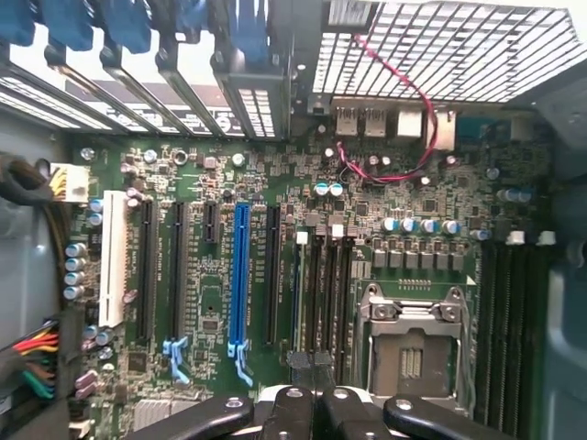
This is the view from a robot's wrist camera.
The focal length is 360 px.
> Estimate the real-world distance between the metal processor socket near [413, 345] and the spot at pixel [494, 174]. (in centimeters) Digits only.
12.7
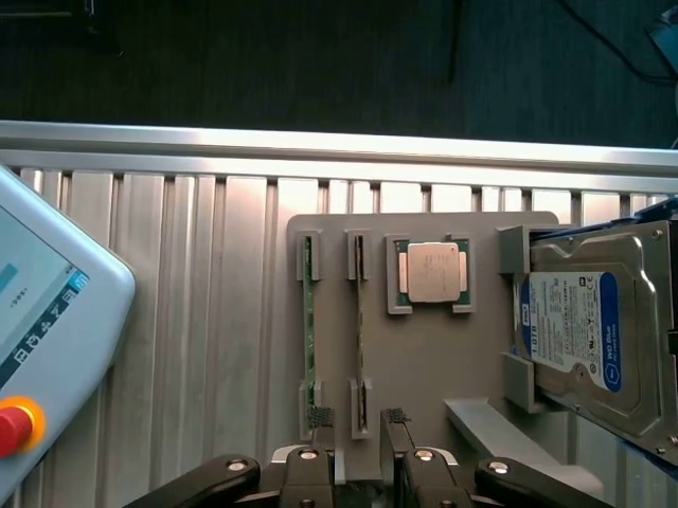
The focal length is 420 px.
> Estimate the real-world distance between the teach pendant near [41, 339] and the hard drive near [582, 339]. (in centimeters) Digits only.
33.9
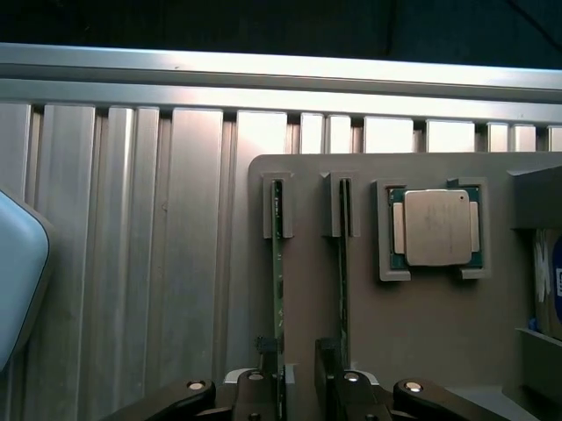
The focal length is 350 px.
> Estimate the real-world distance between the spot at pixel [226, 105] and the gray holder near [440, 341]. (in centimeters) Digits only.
19.4
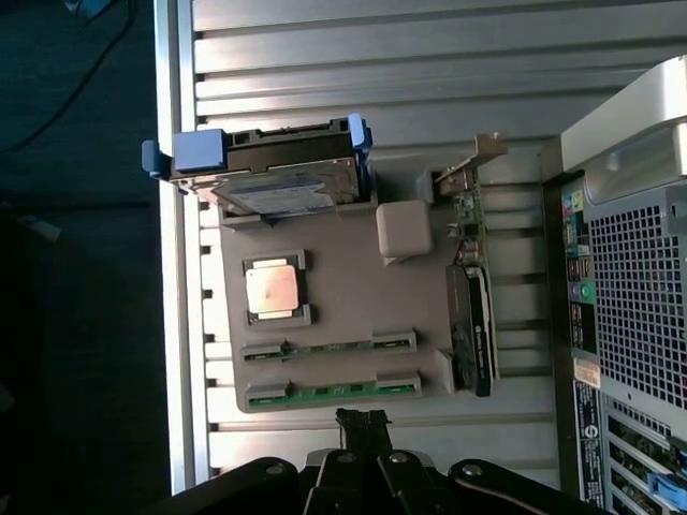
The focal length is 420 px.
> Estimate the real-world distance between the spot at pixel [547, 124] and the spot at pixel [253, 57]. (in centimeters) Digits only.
27.1
